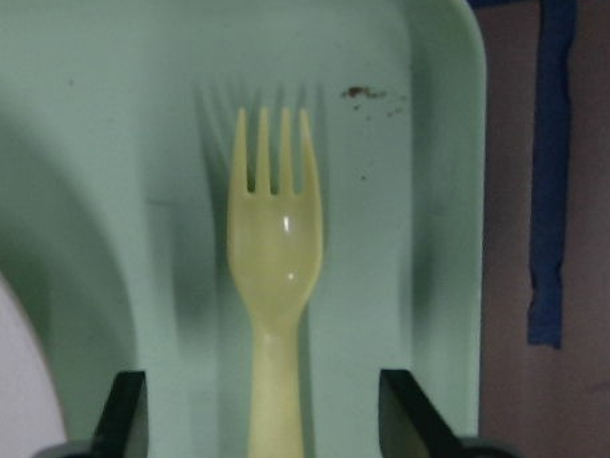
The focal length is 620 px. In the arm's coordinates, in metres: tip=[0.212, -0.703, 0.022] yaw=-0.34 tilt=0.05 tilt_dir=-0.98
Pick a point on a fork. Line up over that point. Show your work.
Fork: at (274, 226)
Going straight down, the gripper lands at: (258, 384)
Gap right in the image ~ 0.004 m
Gap up in the image ~ 0.045 m
Image right, in the arm's axes = (cos(yaw), sin(yaw)) = (cos(-0.34), sin(-0.34)) = (0.943, -0.333)
Image up, in the arm's axes = (-sin(yaw), cos(yaw)) = (0.333, 0.943)
Move = gap right * image right + gap up * image up = 0.004 * (0.943, -0.333) + 0.045 * (0.333, 0.943) = (0.019, 0.041) m
Goal = tip + move = (0.212, -0.703) + (0.019, 0.041) = (0.231, -0.662) m
Length of the move = sqrt(0.019**2 + 0.041**2) = 0.045 m
Lined up already (within 0.02 m)? 0.045 >= 0.02, so no
